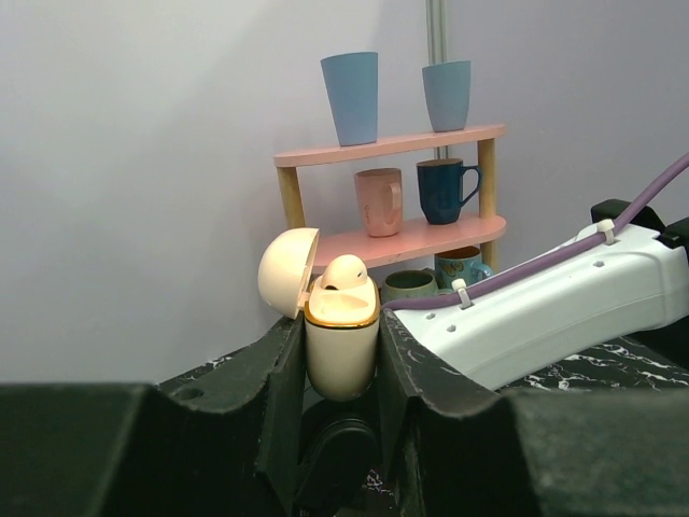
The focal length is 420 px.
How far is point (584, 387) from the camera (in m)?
0.602
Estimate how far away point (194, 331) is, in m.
0.768
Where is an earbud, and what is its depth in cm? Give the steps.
Location: (346, 274)
Endpoints: (321, 276), (365, 268)
Apparent span = √((365 - 321)² + (276 - 268)²) = 45 px
True span ≈ 1.4 cm
Distance from the camera = focal length × true span / apparent span = 420 × 1.4 / 45 = 13.1 cm
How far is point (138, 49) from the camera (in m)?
0.619
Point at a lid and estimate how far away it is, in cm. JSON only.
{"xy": [287, 259], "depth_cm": 12.4}
